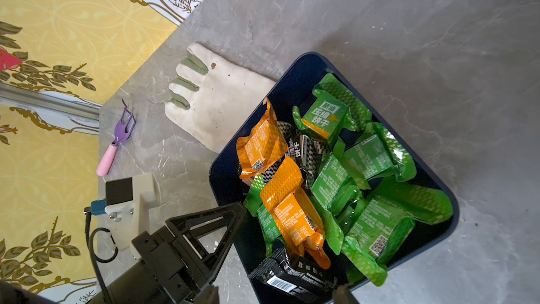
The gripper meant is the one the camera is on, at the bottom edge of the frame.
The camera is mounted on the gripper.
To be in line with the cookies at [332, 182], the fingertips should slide 5.5 cm right.
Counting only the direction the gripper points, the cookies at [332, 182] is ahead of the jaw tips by 10.7 cm.
